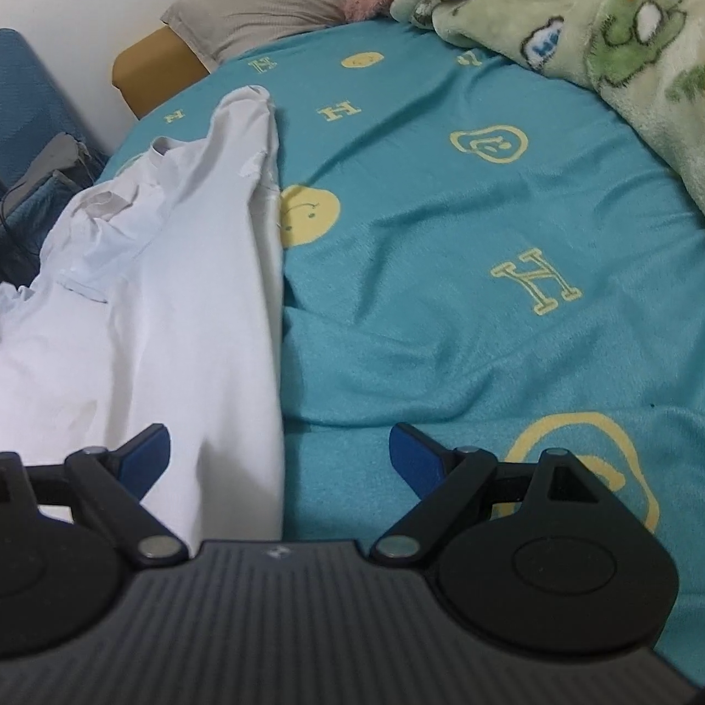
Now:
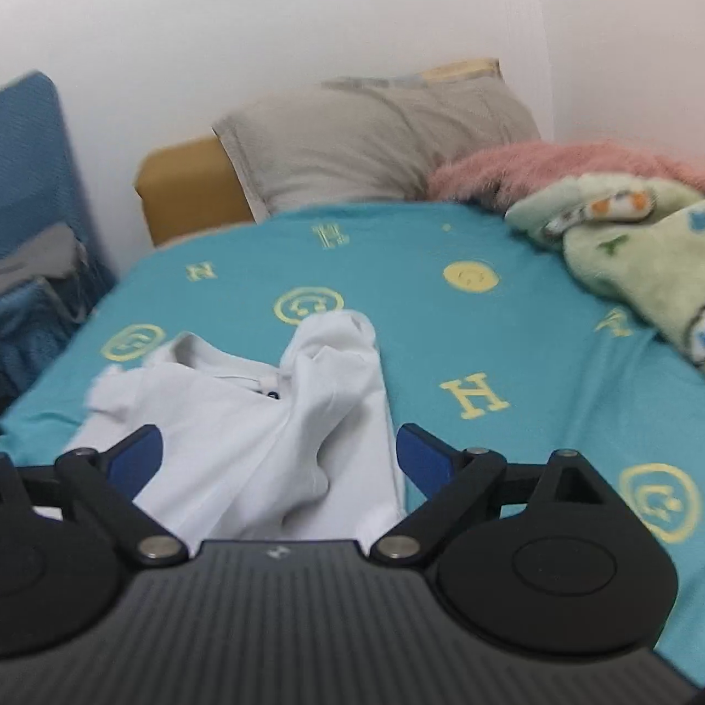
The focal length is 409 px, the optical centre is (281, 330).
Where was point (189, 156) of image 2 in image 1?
[148, 46]
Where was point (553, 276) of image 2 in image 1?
[428, 45]
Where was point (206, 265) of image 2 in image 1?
[177, 111]
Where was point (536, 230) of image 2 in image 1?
[412, 18]
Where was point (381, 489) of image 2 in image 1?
[258, 150]
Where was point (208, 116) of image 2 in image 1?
[156, 14]
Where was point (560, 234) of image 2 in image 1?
[429, 15]
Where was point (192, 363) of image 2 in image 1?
[165, 150]
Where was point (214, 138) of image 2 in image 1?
[165, 27]
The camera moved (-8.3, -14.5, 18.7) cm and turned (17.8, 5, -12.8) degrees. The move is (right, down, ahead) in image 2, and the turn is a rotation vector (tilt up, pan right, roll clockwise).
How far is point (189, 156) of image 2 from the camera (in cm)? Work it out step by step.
Same point in image 1: (148, 46)
Lens distortion: too large to triangulate
Depth by eye ≈ 83.4 cm
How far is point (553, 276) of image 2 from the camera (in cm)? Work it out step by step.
Same point in image 1: (428, 45)
Lens distortion: too large to triangulate
Depth by eye ≈ 41.6 cm
